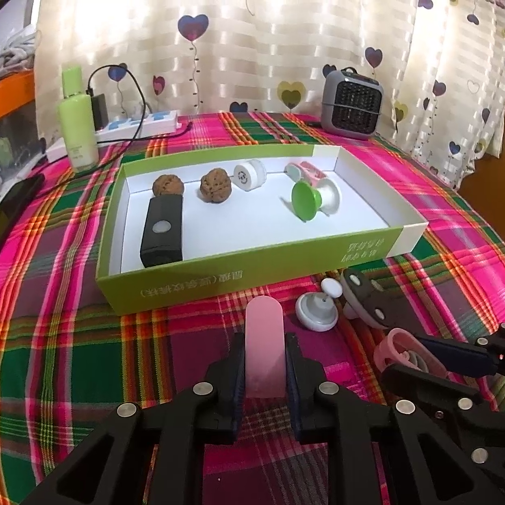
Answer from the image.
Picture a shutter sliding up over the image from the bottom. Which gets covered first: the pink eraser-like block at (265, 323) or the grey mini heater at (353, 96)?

the pink eraser-like block

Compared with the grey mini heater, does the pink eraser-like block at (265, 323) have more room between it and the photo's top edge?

yes

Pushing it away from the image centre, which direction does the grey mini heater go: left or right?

right

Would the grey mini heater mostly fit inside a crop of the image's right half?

yes

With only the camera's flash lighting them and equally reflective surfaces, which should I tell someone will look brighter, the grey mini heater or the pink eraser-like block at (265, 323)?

the pink eraser-like block

